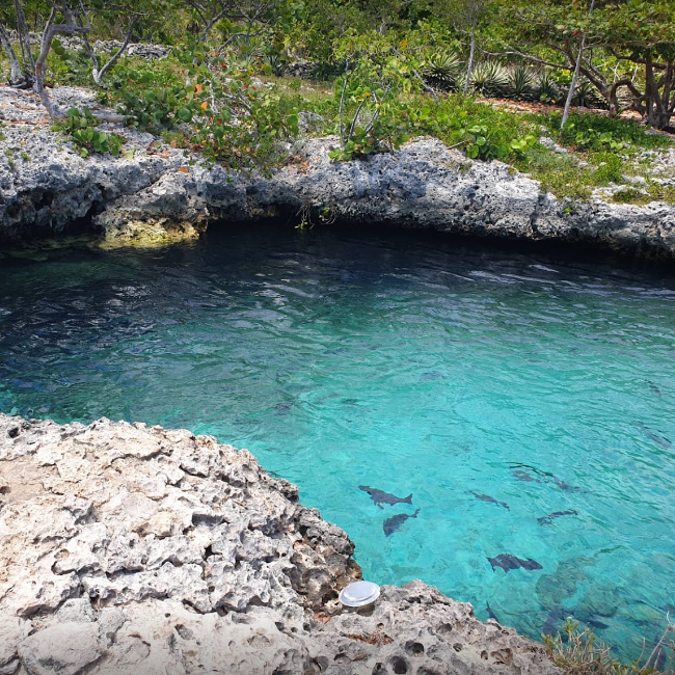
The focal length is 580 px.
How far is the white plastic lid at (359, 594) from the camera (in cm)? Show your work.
Edge pixels: (338, 597), (380, 591)
Real size ≈ 28.0 cm
Size in the image = sqrt((380 - 338)^2 + (597 - 591)^2) = 42 px
Depth = focal length * real size / size in the image = 580 * 28.0 / 42 = 386.7 cm
